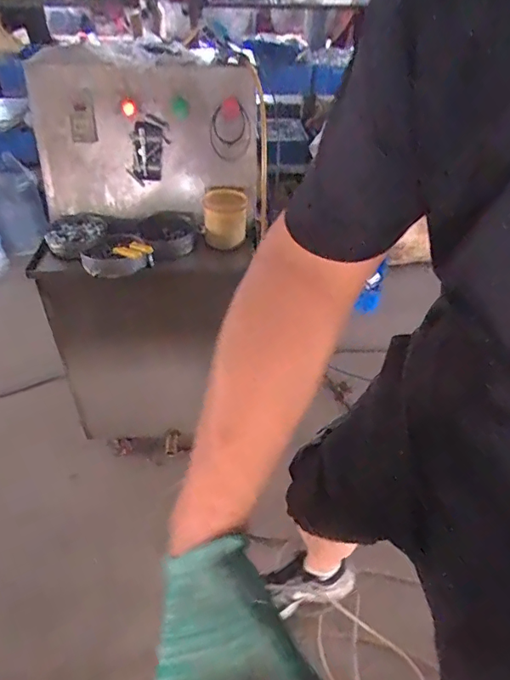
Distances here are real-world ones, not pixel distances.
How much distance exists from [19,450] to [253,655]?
162.9cm

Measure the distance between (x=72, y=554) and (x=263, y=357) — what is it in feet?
4.435

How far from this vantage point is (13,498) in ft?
5.033

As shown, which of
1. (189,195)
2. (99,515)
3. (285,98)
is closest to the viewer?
(189,195)

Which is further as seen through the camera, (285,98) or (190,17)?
(285,98)

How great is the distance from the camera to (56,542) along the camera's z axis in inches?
56.67

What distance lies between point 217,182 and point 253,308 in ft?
3.109

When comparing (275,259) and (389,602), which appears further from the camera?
(389,602)

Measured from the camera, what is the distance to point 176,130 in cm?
109.4

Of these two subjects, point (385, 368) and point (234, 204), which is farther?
point (234, 204)

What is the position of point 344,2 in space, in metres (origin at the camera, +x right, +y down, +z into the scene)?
(0.458, -1.719, 2.407)

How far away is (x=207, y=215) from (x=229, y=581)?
0.920 m

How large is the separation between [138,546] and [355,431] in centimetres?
110.0

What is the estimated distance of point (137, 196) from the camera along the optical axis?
45.21 inches

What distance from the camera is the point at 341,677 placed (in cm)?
105.1

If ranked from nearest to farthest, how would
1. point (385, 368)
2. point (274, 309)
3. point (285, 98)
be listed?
point (274, 309) < point (385, 368) < point (285, 98)

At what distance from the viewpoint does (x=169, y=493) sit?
158.7 cm

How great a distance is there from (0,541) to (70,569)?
0.234m

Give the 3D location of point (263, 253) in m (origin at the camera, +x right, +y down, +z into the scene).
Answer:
(0.006, -0.068, 0.374)

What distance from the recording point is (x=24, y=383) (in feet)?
6.801

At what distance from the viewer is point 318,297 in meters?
0.365

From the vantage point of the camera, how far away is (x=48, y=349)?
1932 millimetres

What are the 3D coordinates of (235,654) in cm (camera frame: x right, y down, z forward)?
(-1.1, 17.8, 26.8)
